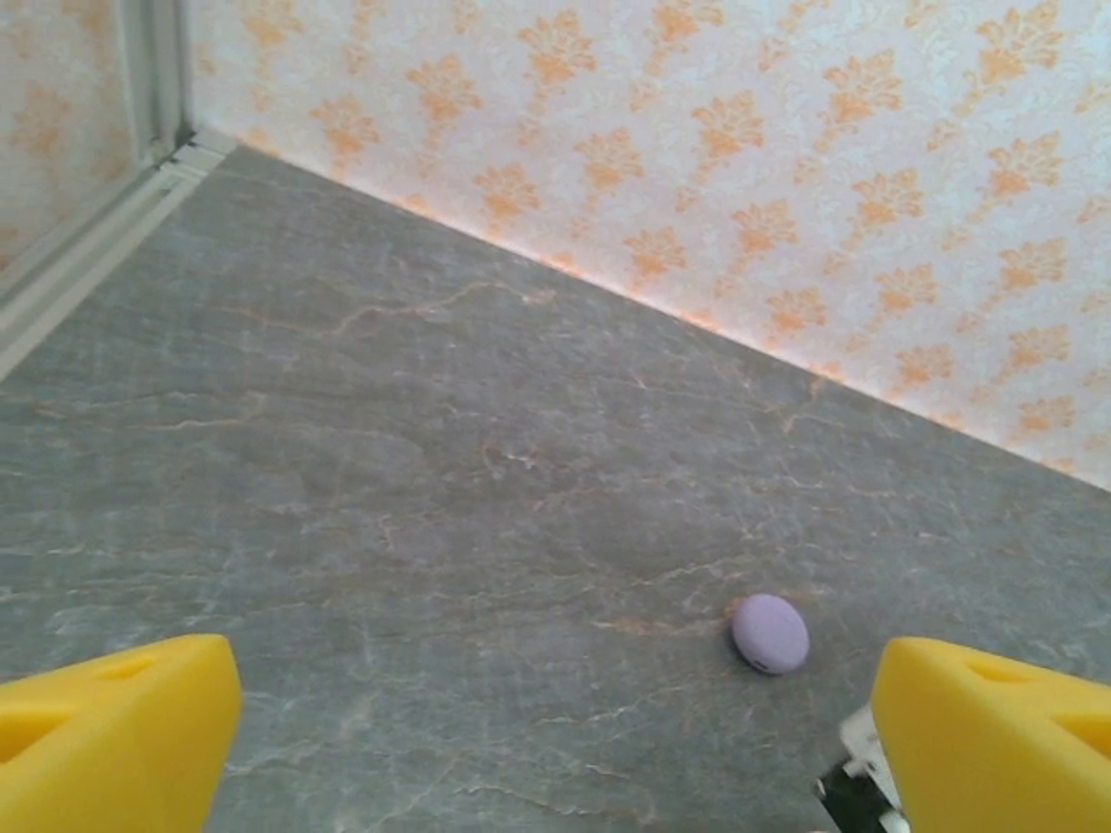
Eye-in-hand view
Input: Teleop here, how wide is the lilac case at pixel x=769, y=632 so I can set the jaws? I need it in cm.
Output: 5.1 centimetres
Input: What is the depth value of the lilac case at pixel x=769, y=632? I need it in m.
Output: 0.419 metres, roughly.
